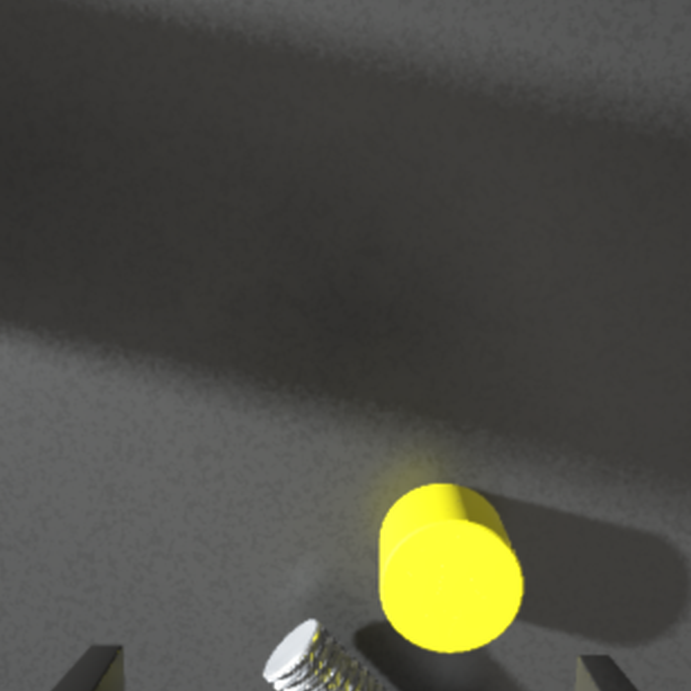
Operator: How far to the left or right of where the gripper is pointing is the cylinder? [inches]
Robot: 0.9 inches to the right.
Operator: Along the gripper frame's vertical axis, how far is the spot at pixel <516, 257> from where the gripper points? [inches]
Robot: 2.8 inches up.
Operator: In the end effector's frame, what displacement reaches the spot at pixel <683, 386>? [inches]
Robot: 3.4 inches to the right; 1.5 inches up; 3.1 inches forward.
